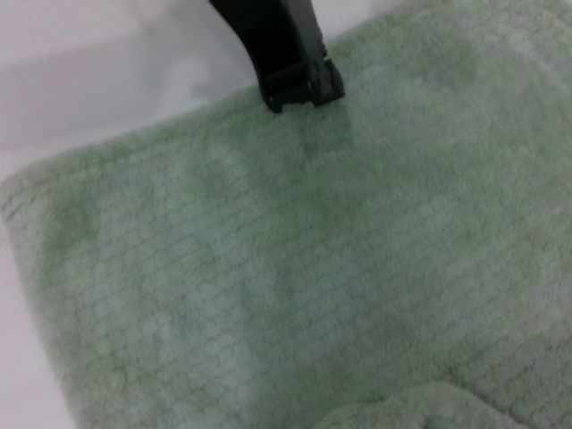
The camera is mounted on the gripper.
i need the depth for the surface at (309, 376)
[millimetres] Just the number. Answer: 268
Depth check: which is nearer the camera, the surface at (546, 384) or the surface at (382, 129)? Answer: surface at (546, 384)
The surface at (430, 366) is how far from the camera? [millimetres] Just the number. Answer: 272
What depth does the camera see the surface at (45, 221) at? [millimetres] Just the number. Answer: 284
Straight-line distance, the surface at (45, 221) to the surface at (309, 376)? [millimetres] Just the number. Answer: 158
